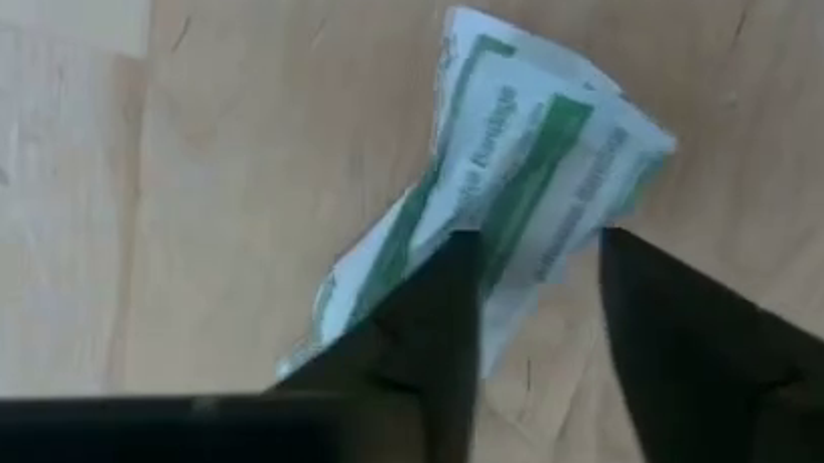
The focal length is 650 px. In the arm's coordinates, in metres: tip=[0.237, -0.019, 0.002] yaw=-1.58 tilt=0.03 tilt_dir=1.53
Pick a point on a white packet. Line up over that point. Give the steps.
White packet: at (553, 151)
Where the gripper would land: (535, 251)
Offset right in the image ≈ 0.003 m
Offset up in the image ≈ 0.019 m
Image right, in the arm's axes = (cos(yaw), sin(yaw)) = (cos(-1.58), sin(-1.58)) = (-0.009, -1.000)
Image up, in the arm's axes = (-sin(yaw), cos(yaw)) = (1.000, -0.009)
Move = offset right × image right + offset up × image up = 0.003 × (-0.009, -1.000) + 0.019 × (1.000, -0.009) = (0.019, -0.003) m
Goal = tip + move = (0.237, -0.019) + (0.019, -0.003) = (0.256, -0.022) m
Distance to move = √(0.019² + (-0.003)²) = 0.019 m
Lined up already (within 0.02 m)? 0.019 < 0.02, so yes
